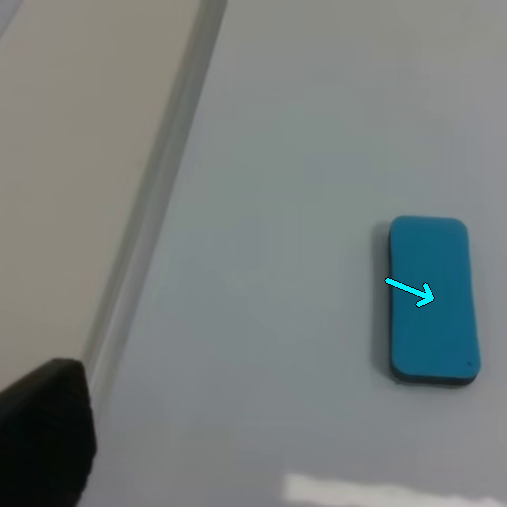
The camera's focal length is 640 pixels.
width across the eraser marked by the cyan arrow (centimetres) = 4.8
